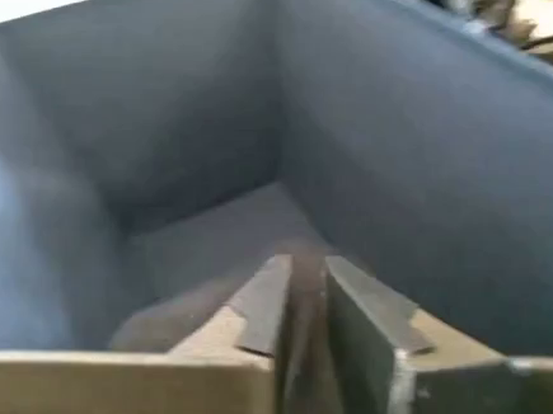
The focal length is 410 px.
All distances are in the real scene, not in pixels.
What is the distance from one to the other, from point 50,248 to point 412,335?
247 mm

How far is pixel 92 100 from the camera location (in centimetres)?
34.7

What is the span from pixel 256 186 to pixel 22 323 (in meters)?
0.336

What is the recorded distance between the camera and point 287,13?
362 millimetres

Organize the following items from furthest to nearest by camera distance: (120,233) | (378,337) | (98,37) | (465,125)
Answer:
1. (120,233)
2. (98,37)
3. (465,125)
4. (378,337)

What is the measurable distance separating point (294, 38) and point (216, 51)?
0.071 meters

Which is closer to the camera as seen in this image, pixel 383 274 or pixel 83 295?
pixel 83 295

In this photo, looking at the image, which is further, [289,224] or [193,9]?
[289,224]

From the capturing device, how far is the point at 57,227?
27.7cm

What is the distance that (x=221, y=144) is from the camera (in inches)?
17.22

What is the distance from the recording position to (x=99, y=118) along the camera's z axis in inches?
14.12

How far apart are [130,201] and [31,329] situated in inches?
9.89

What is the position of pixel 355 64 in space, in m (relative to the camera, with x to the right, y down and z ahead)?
(0.059, -0.109, 0.314)

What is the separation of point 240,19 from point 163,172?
16.8 cm

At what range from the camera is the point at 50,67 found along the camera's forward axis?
31.5cm

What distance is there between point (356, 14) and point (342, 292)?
0.265 metres

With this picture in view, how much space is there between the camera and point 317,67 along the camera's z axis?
0.358 metres

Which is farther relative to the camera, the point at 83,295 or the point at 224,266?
the point at 224,266

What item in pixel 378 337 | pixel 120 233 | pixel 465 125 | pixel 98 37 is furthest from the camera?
pixel 120 233

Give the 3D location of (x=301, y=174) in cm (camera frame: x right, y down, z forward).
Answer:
(2.7, -3.6, 45.4)

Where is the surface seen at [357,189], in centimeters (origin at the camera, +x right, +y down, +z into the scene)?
(7.2, -1.6, 37.3)

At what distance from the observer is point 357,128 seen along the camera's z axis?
13.41 inches

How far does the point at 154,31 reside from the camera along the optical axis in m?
0.337
